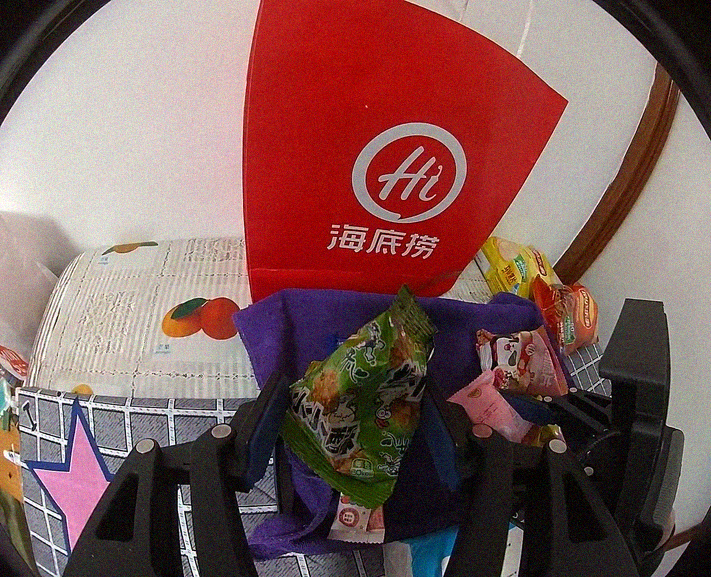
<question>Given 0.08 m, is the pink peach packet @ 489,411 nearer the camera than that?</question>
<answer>no</answer>
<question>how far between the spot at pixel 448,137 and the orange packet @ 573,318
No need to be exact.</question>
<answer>around 0.34 m</answer>
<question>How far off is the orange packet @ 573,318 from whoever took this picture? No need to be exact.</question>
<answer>around 0.30 m</answer>
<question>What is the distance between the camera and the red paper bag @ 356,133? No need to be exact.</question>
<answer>around 0.14 m</answer>
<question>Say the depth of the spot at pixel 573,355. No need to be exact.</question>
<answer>around 0.33 m</answer>
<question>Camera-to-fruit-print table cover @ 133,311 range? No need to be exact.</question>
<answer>around 0.22 m</answer>
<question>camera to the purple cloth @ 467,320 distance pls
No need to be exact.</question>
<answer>around 0.28 m</answer>
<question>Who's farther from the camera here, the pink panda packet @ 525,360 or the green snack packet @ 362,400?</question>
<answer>the pink panda packet</answer>
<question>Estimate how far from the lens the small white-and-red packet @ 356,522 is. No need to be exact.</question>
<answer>around 0.13 m</answer>
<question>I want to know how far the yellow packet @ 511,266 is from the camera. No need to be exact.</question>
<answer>around 0.34 m</answer>
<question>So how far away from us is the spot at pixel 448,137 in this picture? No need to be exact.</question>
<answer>around 0.14 m</answer>
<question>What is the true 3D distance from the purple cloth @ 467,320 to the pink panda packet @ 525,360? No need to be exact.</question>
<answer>around 0.09 m</answer>
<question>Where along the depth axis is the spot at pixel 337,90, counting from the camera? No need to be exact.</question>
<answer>around 0.11 m</answer>
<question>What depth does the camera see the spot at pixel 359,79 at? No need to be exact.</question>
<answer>around 0.11 m</answer>
